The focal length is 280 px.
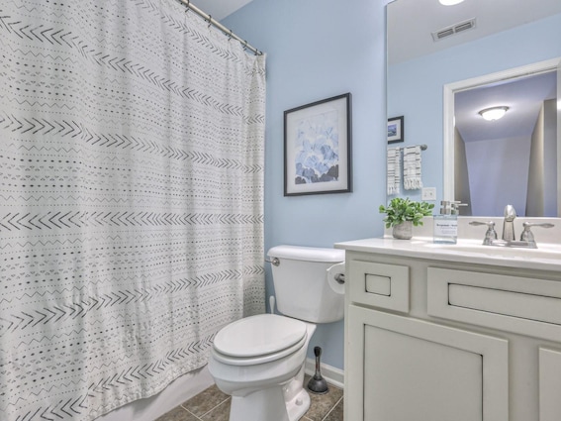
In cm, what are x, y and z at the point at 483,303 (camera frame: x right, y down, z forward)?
(56, 26, 78)

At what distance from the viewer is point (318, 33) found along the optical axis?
64.4 inches

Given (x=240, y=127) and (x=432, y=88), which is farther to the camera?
(x=240, y=127)

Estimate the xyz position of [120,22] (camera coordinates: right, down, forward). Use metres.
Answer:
(-0.69, -0.81, 1.19)

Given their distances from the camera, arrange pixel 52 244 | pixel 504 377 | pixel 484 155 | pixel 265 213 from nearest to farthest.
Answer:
1. pixel 504 377
2. pixel 52 244
3. pixel 484 155
4. pixel 265 213

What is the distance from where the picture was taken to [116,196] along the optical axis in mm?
1171

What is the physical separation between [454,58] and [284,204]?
3.67ft

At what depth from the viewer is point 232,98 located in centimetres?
167

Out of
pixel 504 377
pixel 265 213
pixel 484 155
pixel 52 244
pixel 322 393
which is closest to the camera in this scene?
pixel 504 377

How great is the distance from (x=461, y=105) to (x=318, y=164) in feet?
2.38

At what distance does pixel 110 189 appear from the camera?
116 cm

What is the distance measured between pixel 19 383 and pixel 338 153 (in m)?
1.62

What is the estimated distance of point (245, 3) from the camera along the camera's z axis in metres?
1.95

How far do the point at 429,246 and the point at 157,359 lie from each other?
127cm

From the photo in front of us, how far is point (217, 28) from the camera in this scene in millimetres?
1709

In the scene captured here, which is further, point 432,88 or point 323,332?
point 323,332

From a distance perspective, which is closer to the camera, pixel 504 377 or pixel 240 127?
pixel 504 377

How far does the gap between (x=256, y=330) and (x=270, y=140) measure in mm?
1179

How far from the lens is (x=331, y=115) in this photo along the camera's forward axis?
5.17 feet

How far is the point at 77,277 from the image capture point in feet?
3.40

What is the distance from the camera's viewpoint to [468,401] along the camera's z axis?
80cm

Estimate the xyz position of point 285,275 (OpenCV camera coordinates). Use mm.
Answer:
(26, 360, 1538)

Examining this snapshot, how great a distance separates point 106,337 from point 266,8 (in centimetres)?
209
